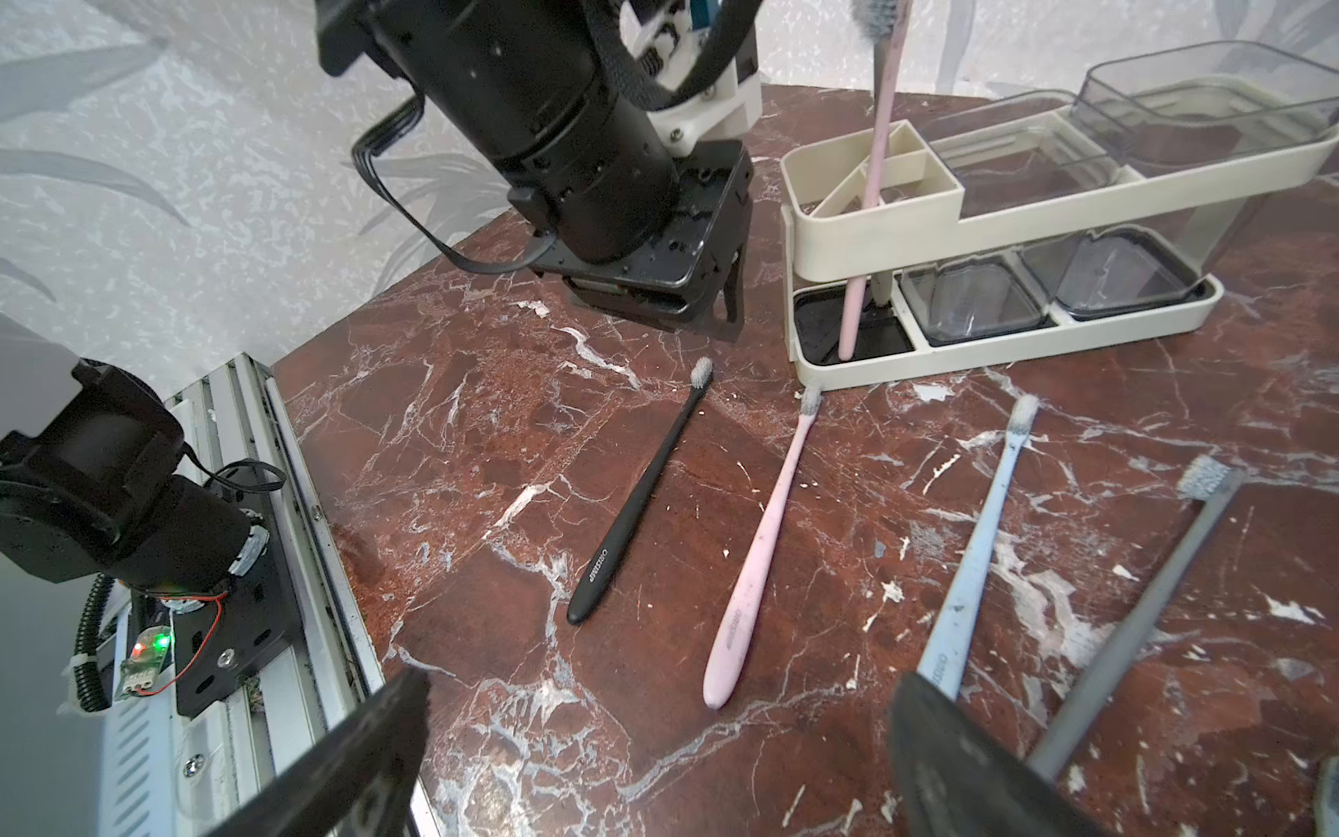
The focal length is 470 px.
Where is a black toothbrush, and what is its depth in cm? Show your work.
Position in the image: (597, 573)
Edges: (571, 624), (711, 362)
Apparent span = √((711 − 571)² + (624 − 362)²) = 297 px
Real span ≈ 18.2 cm
Depth = focal length × real span / apparent span = 470 × 18.2 / 297 = 28.8 cm
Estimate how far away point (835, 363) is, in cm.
30.3
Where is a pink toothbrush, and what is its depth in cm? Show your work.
Position in the image: (746, 600)
Edges: (711, 707), (811, 385)
Apparent span = √((811 − 711)² + (707 − 385)²) = 337 px
Real span ≈ 17.8 cm
Depth = focal length × real span / apparent span = 470 × 17.8 / 337 = 24.8 cm
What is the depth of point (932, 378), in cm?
29.6
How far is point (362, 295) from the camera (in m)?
0.61
